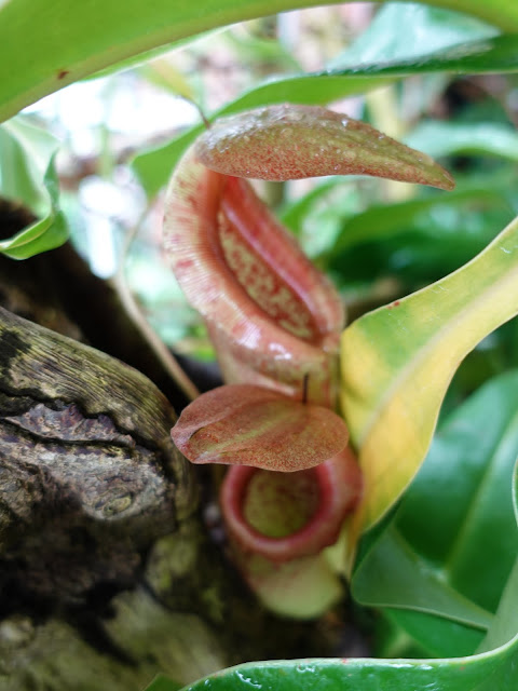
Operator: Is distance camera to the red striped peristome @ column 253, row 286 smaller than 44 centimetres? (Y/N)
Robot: Y
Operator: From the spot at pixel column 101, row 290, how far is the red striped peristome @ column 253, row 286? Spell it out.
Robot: six centimetres
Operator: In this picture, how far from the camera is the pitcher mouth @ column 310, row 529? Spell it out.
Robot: twenty-three centimetres
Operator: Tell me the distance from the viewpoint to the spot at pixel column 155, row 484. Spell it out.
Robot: twenty centimetres
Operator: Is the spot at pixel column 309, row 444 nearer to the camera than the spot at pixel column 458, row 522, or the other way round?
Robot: the spot at pixel column 309, row 444
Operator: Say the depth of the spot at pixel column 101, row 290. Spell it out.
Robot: twenty-six centimetres
